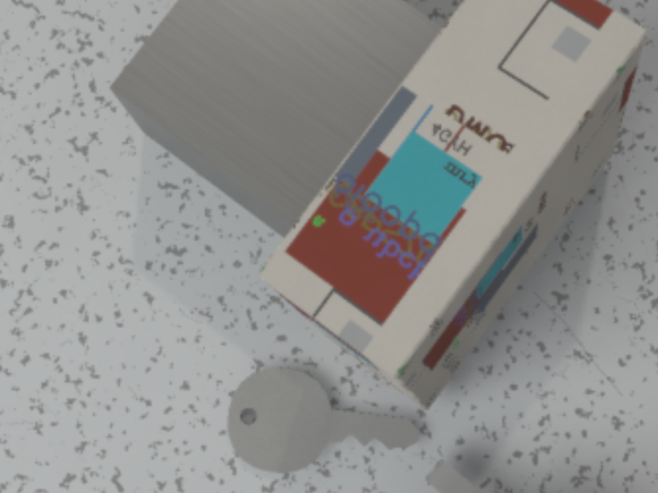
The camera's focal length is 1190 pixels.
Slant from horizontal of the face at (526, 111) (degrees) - 12 degrees
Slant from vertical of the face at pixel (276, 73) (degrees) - 90 degrees
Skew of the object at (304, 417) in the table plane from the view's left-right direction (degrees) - 16 degrees
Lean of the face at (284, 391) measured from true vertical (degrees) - 90 degrees
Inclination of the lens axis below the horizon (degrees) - 85 degrees
